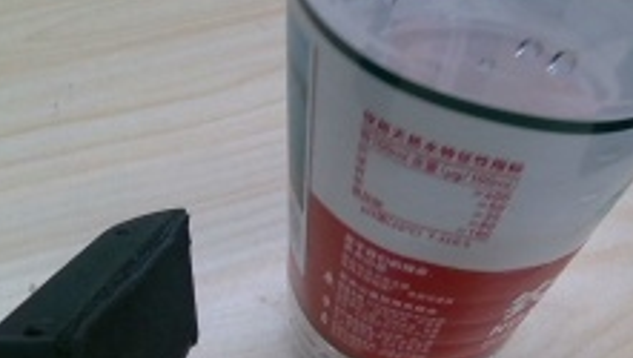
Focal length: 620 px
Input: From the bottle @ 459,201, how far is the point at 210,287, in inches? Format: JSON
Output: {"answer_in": 4.9}
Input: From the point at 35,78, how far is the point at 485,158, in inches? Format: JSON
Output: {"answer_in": 8.7}
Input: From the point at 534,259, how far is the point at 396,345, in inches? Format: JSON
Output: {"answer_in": 1.6}
